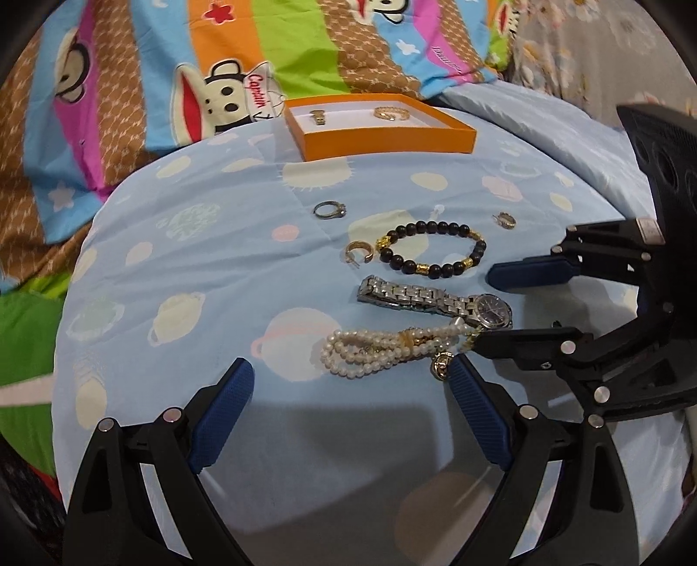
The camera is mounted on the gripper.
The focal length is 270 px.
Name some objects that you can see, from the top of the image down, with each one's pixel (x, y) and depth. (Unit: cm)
1. gold bracelet: [388, 113]; 37.0 cm
2. orange box: [357, 149]; 24.3 cm
3. silver ring: [340, 210]; 19.5 cm
4. gold hoop earring: [349, 257]; 16.4 cm
5. silver wristwatch: [490, 311]; 13.2 cm
6. white pearl necklace: [350, 355]; 12.1 cm

